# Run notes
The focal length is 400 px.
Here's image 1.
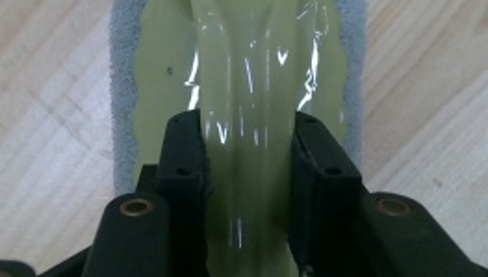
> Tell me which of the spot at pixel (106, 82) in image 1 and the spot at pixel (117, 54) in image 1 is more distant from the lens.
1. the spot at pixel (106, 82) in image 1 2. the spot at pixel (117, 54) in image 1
1.
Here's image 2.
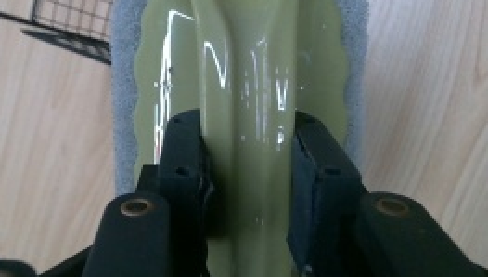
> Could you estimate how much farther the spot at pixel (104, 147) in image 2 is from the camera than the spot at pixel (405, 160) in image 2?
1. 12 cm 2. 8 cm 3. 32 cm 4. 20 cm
2.
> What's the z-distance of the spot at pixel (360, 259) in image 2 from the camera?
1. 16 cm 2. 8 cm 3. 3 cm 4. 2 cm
2.
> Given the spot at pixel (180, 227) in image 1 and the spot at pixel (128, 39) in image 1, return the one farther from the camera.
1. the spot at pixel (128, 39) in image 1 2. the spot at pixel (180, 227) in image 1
1.
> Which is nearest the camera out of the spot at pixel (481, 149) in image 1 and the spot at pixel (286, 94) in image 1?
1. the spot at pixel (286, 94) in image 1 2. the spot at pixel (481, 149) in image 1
1.
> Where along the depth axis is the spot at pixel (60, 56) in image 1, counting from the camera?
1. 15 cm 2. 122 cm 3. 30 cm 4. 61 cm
1.
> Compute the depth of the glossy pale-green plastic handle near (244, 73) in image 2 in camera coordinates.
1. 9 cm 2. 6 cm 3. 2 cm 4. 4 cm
1.
